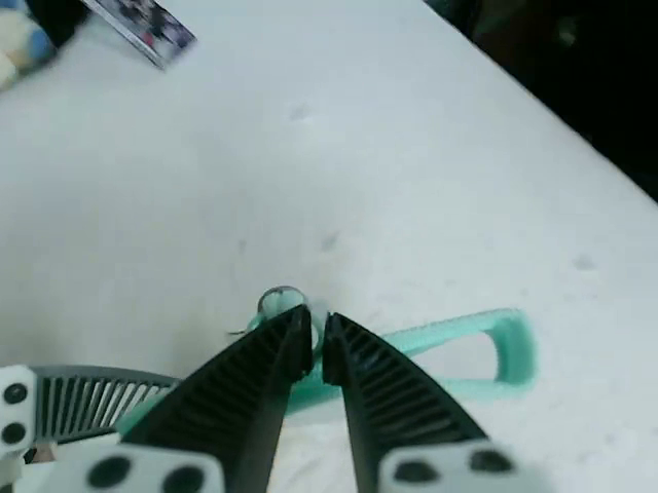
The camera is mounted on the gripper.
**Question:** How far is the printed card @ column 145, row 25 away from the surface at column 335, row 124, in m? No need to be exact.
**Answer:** about 0.19 m

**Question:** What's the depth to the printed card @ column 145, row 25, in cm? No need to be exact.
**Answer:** about 41 cm

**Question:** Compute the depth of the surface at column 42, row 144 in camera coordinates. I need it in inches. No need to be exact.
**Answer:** about 15 in

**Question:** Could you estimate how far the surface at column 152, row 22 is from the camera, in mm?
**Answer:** about 411 mm

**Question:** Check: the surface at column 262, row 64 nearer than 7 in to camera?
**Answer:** no

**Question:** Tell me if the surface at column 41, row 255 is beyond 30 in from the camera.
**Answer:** no

